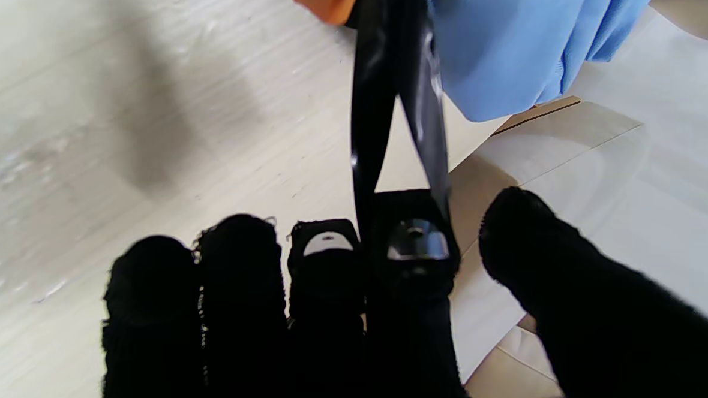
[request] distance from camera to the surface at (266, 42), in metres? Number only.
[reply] 0.120
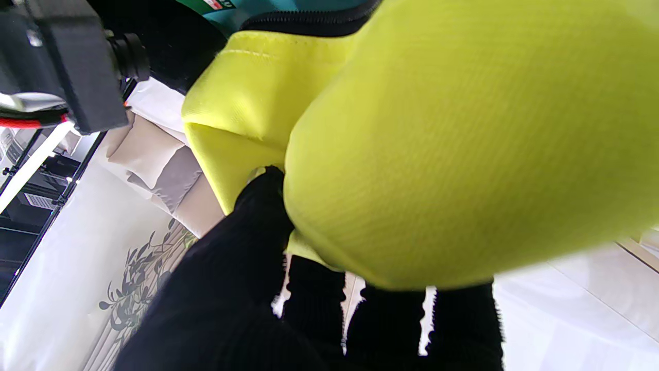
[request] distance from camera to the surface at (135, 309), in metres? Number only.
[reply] 0.717
